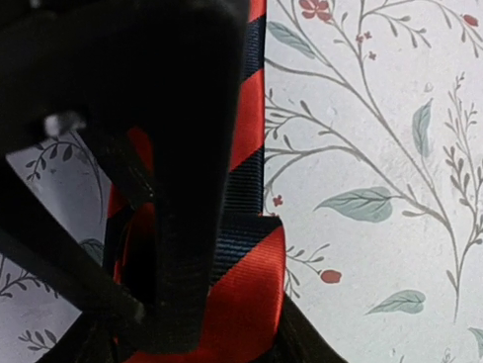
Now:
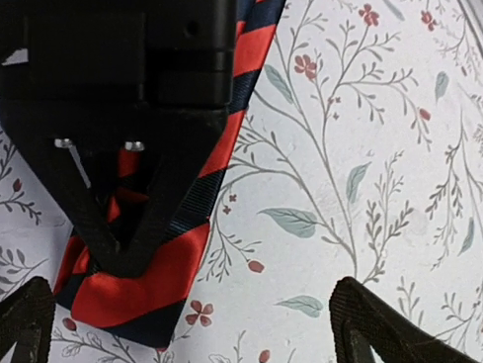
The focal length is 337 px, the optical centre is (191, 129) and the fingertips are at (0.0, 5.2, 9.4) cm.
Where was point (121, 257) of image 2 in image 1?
[151, 330]
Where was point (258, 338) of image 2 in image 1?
[356, 360]
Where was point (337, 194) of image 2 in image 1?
[405, 152]
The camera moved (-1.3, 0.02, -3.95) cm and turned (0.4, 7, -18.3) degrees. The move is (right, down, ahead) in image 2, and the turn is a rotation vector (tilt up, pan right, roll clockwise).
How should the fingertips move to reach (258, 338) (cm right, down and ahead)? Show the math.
Same point in image 1: (356, 360)
Lens distortion: too large to triangulate
Depth ≈ 14.5 cm
Right of the camera ≈ 3.3 cm
Down from the camera ≈ 10.5 cm
Offset = (right, down, depth) - fingertips = (3.3, 10.5, 14.5) - (0.0, 5.2, 9.4) = (3.3, 5.3, 5.1) cm
Would the fingertips close on that exact spot? no
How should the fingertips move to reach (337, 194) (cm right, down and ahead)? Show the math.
Same point in image 1: (405, 152)
Lens distortion: too large to triangulate
Depth ≈ 16.8 cm
Right of the camera ≈ 7.8 cm
Down from the camera ≈ 3.5 cm
Offset = (right, down, depth) - fingertips = (7.8, 3.5, 16.8) - (0.0, 5.2, 9.4) = (7.8, -1.7, 7.4) cm
Would the fingertips close on that exact spot? no
